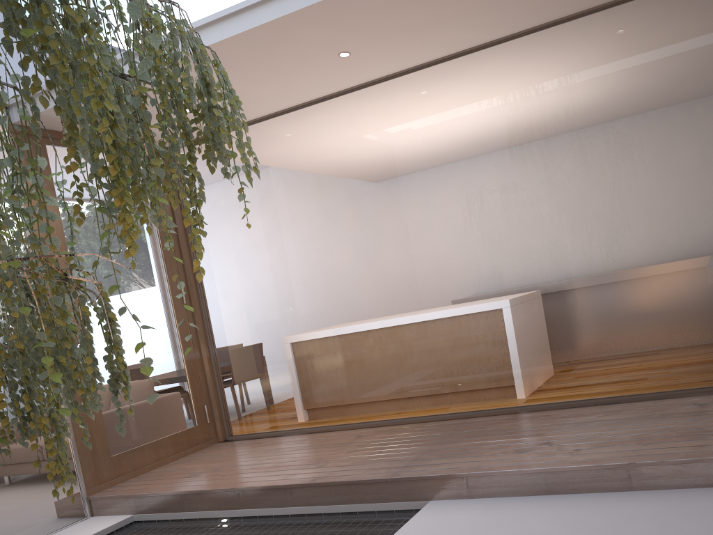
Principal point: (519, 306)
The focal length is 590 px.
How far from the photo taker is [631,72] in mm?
3568

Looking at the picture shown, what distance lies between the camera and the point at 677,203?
3568 mm

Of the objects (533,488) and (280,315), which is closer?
(533,488)

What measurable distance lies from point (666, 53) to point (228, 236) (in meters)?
3.54

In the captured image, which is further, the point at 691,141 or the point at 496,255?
the point at 496,255

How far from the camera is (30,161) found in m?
1.45

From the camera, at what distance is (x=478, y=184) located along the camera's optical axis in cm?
396

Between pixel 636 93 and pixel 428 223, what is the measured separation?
162cm

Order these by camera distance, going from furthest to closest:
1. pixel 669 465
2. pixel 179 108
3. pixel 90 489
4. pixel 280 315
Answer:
pixel 280 315 → pixel 90 489 → pixel 669 465 → pixel 179 108

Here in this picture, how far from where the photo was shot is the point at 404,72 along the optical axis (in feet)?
13.3

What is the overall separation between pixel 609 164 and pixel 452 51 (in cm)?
131

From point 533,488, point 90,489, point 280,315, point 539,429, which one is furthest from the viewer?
point 280,315

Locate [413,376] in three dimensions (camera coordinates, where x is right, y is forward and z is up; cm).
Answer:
(-78, 429, -51)

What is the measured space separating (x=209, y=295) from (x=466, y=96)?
269 cm

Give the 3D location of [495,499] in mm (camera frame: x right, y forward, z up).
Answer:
(-110, 2881, -948)

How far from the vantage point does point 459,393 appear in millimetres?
4180

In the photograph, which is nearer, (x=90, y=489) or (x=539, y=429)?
(x=539, y=429)

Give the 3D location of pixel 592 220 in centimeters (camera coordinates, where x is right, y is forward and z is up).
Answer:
(44, 374, 55)

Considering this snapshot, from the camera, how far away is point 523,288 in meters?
3.94

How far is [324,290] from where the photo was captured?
14.6 ft

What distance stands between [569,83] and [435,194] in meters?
1.15

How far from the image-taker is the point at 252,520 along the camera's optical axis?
3.37 meters

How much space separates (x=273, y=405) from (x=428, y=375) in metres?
1.44
